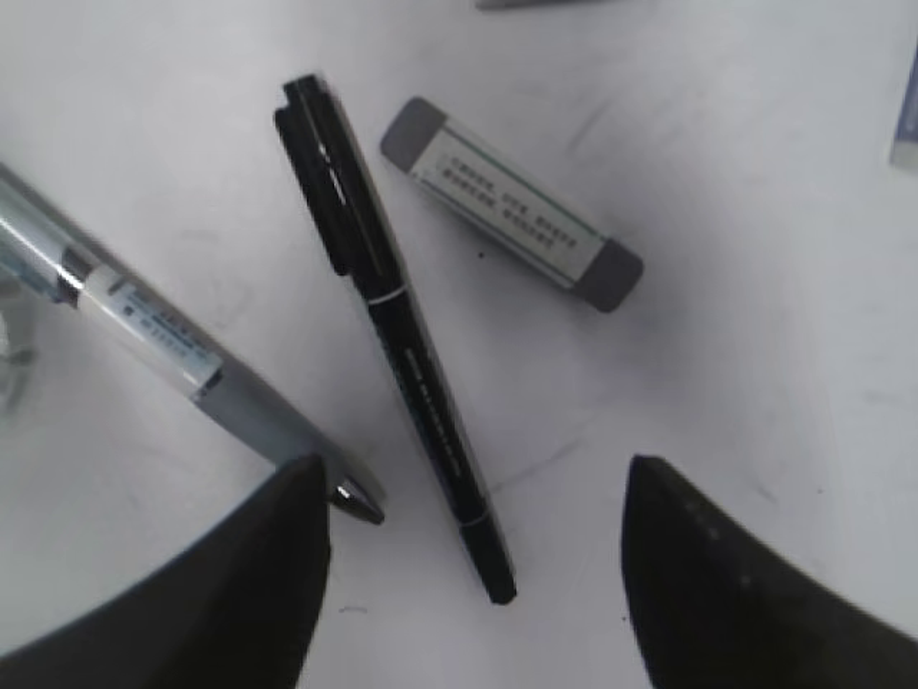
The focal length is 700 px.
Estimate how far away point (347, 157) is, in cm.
14.9
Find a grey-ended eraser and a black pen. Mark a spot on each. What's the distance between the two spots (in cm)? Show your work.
Grey-ended eraser: at (509, 205), depth ≈ 15.7 cm
Black pen: at (393, 323), depth ≈ 16.2 cm
Offset across the image ≈ 3.7 cm
Depth offset = 16.2 − 15.7 = 0.5 cm
Straight-line distance = √(offset across the image² + depth offset²) = √(3.7² + 0.5²) = 3.7 cm
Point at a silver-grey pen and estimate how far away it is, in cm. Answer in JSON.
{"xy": [172, 359], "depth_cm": 16.4}
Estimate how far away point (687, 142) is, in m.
0.164
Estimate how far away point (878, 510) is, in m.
0.200
